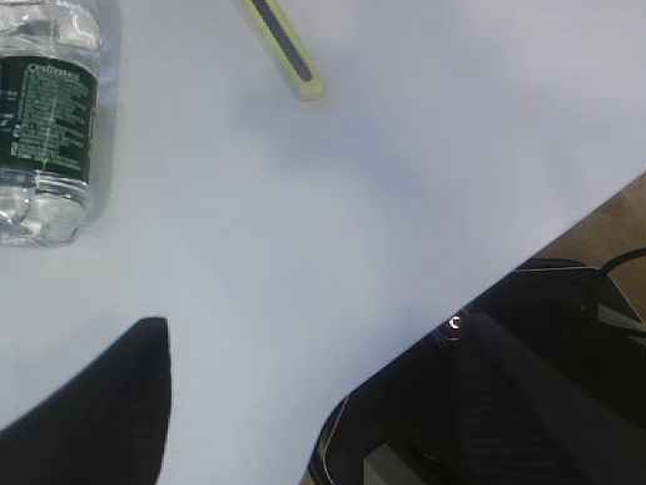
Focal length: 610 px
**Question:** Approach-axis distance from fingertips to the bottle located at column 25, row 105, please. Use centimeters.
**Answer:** 16.8 centimeters from the fingertips.

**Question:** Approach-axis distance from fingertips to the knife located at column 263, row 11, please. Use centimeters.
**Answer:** 25.5 centimeters from the fingertips.

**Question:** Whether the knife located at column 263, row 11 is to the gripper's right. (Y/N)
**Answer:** N

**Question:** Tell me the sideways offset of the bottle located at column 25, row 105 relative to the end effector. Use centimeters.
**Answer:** That's 12.5 centimeters to the left.

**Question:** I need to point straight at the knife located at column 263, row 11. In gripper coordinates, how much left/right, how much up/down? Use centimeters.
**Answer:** It's 2.5 centimeters to the left and 4.6 centimeters up in the gripper's frame.

